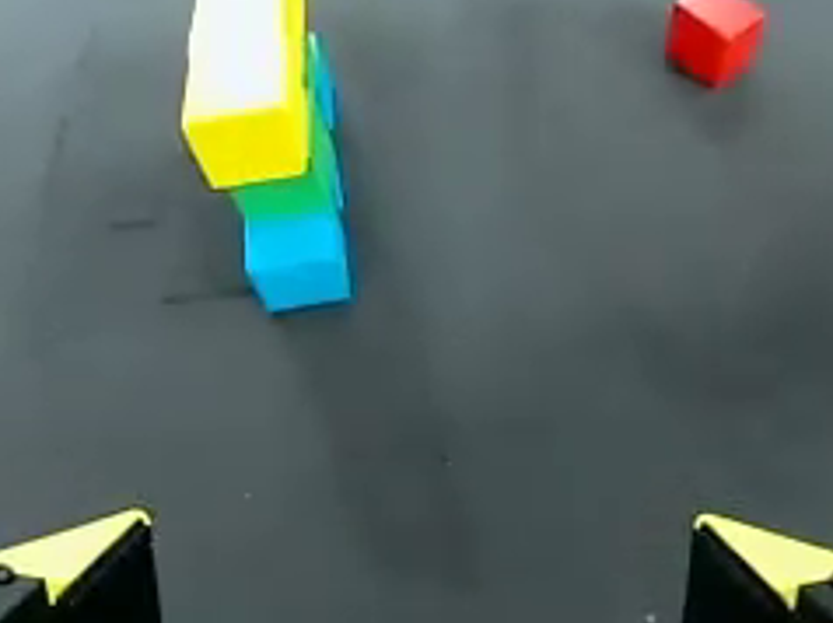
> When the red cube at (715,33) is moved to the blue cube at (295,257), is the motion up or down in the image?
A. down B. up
A
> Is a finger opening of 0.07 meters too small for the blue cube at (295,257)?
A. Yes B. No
B
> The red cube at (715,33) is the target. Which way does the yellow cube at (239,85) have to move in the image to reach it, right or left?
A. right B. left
A
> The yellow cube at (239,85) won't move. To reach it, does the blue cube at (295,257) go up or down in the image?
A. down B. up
B
